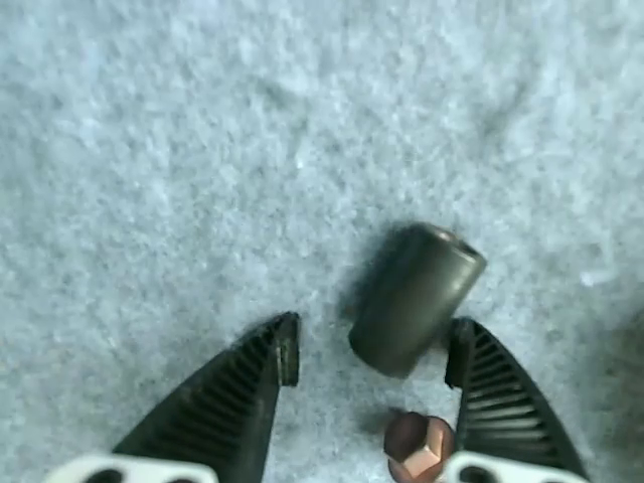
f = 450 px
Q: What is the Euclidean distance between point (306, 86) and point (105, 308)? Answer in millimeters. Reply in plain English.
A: As the crow flies, point (306, 86) to point (105, 308) is 75 mm.
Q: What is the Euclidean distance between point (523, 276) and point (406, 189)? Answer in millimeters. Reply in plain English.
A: As the crow flies, point (523, 276) to point (406, 189) is 38 mm.
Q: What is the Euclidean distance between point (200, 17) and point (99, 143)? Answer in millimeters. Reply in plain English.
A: As the crow flies, point (200, 17) to point (99, 143) is 36 mm.
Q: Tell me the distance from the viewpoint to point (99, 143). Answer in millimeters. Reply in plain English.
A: Relative to the camera, point (99, 143) sits at a depth of 103 mm.
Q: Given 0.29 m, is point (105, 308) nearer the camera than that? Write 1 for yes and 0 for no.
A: 1
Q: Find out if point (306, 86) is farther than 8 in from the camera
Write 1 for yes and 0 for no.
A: 0
